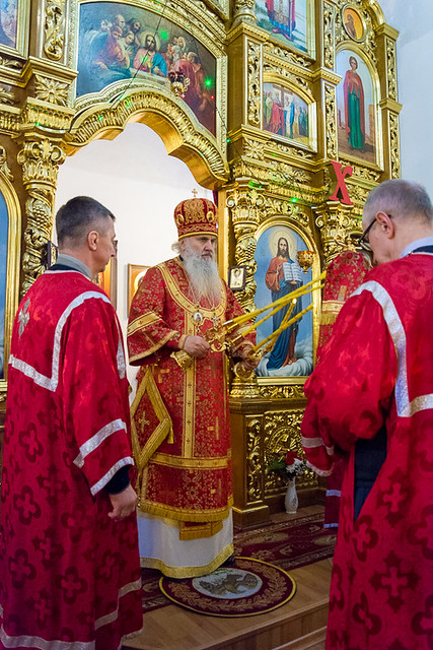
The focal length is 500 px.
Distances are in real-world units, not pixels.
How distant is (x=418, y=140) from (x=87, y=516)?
5931 mm

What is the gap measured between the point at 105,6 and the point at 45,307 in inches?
132

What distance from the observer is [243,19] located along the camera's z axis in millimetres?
4816

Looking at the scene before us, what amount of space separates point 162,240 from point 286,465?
156 inches

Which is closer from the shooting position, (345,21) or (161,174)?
(345,21)

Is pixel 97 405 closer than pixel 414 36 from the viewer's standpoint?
Yes

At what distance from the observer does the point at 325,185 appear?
5301mm

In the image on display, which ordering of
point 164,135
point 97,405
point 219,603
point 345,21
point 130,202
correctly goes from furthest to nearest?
1. point 130,202
2. point 345,21
3. point 164,135
4. point 219,603
5. point 97,405

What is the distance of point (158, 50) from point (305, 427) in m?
3.94

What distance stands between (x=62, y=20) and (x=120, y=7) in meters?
0.64

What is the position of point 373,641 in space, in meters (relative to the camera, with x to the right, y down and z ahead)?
(0.44, 0.89, 1.41)

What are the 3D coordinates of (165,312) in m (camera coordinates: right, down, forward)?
(-0.36, -0.09, 3.53)

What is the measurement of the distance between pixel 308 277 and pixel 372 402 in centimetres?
403

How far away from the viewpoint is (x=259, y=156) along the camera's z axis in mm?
4828

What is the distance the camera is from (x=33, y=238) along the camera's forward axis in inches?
141

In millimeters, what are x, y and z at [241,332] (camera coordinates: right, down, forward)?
(172, 51, 3385)

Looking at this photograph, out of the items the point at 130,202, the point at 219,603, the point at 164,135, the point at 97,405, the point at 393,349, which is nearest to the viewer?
the point at 393,349

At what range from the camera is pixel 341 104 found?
5.81 meters

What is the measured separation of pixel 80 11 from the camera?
3.95 meters

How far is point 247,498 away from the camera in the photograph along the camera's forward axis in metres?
4.42

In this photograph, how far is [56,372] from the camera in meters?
1.89

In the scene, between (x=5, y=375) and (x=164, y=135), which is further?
(x=164, y=135)

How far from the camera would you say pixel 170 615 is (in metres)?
2.71
